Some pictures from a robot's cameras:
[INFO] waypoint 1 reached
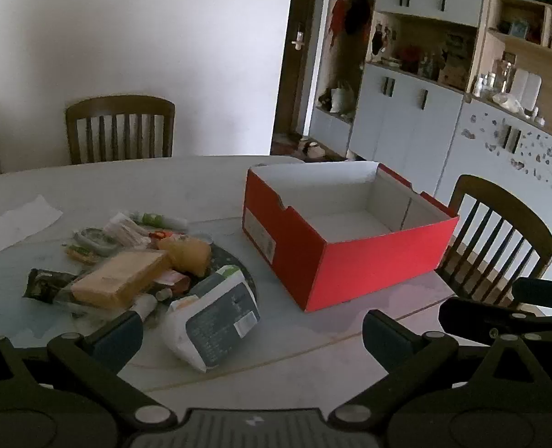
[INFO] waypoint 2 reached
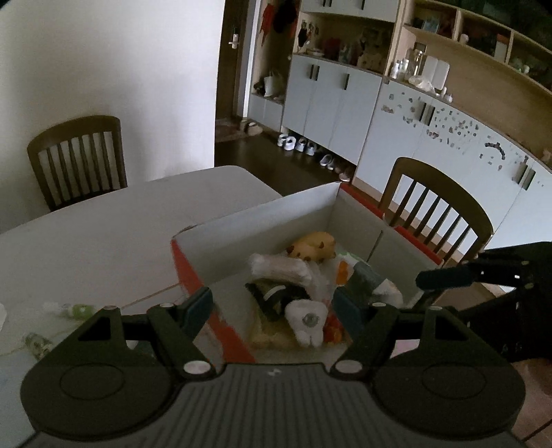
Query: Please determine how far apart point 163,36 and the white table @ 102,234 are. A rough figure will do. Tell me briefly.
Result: ~95 cm
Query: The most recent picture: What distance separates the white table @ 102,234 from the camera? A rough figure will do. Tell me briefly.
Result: Somewhere near 39 cm.
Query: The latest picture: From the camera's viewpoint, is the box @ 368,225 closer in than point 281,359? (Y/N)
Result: N
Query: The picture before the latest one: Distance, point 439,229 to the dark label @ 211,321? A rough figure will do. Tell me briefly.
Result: Approximately 35 cm.
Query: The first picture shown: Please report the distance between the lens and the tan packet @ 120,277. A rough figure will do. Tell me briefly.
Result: Roughly 37 cm from the viewpoint.
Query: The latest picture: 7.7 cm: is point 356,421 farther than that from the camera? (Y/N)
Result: N
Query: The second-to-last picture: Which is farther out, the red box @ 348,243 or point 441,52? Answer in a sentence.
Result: The more distant is point 441,52.
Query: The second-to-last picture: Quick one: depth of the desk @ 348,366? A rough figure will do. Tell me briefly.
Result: Maybe 36 cm.
